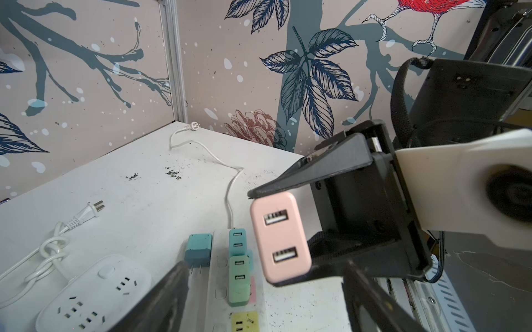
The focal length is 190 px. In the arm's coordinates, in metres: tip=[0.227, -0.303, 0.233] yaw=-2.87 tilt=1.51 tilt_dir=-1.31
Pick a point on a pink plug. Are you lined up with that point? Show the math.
Pink plug: at (280, 239)
Where the gripper would land if lowered straight down: (263, 269)
Error right in the image ~ 0.007 m
Error up in the image ~ 0.008 m
Image right, in the arm's axes = (cos(yaw), sin(yaw)) = (cos(-2.87), sin(-2.87)) = (-0.963, -0.268)
Image up, in the arm's axes = (-sin(yaw), cos(yaw)) = (0.268, -0.963)
Move = error right * image right + error up * image up = 0.007 * (-0.963, -0.268) + 0.008 * (0.268, -0.963) = (-0.005, -0.010) m
New position = tip + move = (0.227, -0.303) + (-0.005, -0.010) = (0.222, -0.313) m
Length of the move = sqrt((-0.005)**2 + (-0.010)**2) = 0.011 m
Lined up (within 0.02 m)? 0.011 < 0.02, so yes
